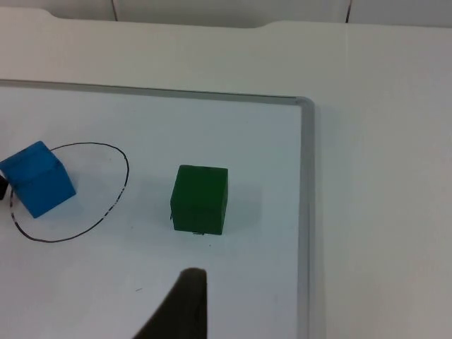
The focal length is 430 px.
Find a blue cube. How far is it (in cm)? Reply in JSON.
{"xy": [39, 178], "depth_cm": 42.5}
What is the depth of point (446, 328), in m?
0.361
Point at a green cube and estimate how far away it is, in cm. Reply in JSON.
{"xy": [200, 199], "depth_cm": 39.4}
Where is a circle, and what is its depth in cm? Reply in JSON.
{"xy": [120, 194], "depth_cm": 46.8}
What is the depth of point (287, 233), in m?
0.428
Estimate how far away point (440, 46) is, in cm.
64.4
